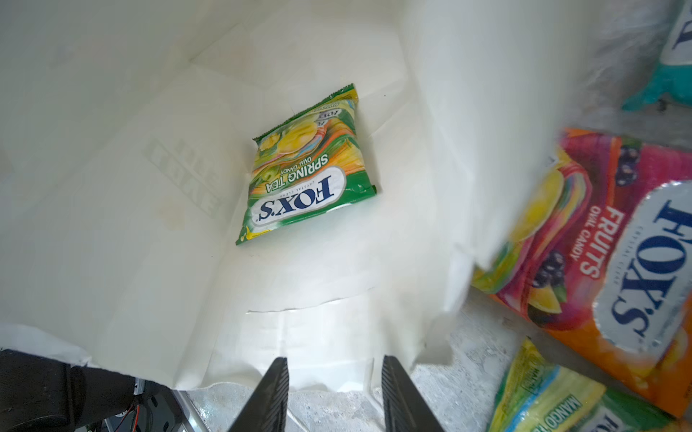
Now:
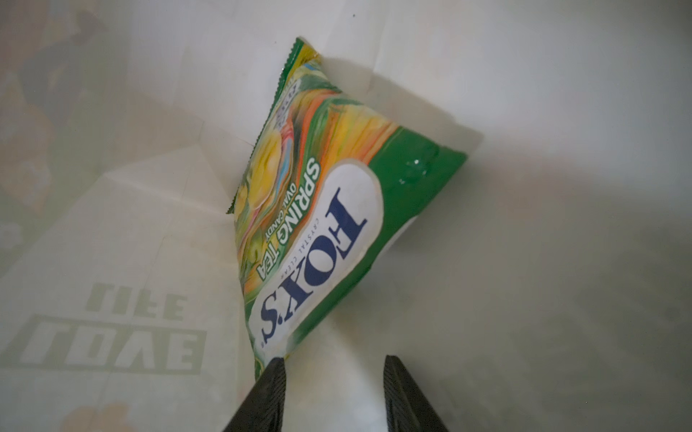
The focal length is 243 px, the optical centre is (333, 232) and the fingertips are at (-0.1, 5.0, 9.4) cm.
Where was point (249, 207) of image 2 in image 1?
[276, 150]
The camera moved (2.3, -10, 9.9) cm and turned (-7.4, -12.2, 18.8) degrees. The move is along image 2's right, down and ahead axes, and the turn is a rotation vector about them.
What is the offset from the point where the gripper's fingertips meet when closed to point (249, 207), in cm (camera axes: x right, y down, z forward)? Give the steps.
Match in image 1: (276, 150)
Lens distortion: small, but non-square pixels can throw off triangulation
Depth by eye ~ 16.4 cm
Right of the camera = (x - centre x) * depth / focal length = (249 - 333) * 16.4 / 243 = -5.7 cm
Down from the camera = (y - centre y) * depth / focal length = (207 - 232) * 16.4 / 243 = -1.7 cm
From the fingertips = (right, down, depth) - fingertips = (-5.7, -1.7, 16.4) - (-0.1, 5.0, 9.4) = (-5.6, -6.7, 7.0) cm
Would closing now pinch that exact spot? no
